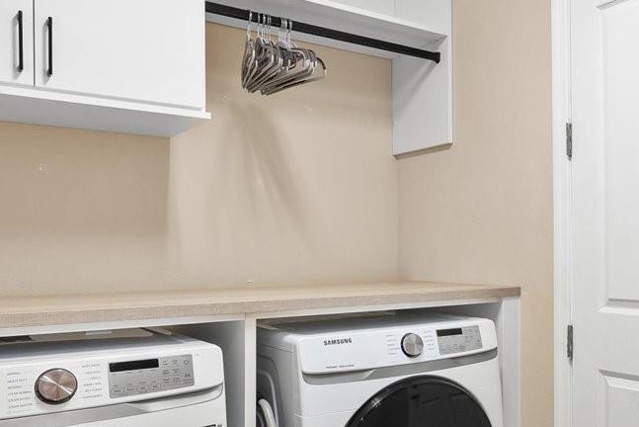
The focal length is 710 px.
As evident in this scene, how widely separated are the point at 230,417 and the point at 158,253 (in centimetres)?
83

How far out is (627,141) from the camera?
1824 mm

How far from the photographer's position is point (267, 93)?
251cm

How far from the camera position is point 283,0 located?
95.8 inches

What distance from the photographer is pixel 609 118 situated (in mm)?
1887

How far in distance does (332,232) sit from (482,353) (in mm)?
957

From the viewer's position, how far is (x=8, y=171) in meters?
2.38

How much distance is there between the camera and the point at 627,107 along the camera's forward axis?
1831 millimetres

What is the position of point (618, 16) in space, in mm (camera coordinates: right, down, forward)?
(839, -558, 1875)

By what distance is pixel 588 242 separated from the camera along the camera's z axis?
1945 mm

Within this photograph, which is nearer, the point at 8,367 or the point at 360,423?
the point at 8,367

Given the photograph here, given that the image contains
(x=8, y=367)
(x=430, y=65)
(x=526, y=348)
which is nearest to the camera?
(x=8, y=367)

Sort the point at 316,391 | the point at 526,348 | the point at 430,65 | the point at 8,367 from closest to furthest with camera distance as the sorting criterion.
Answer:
the point at 8,367 < the point at 316,391 < the point at 526,348 < the point at 430,65

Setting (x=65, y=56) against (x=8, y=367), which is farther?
(x=65, y=56)

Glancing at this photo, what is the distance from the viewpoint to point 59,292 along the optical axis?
2.41 m

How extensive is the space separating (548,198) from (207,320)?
1055 mm

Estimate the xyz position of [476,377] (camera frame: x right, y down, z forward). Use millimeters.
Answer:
(465, 483, 2011)

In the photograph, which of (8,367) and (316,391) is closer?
(8,367)

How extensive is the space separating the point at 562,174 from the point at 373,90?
1.09 m

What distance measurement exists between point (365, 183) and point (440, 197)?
36 centimetres

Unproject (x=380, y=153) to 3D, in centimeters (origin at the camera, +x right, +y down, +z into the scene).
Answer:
(27, -24, 293)

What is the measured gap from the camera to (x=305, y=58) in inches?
92.1

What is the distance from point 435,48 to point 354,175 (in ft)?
1.93
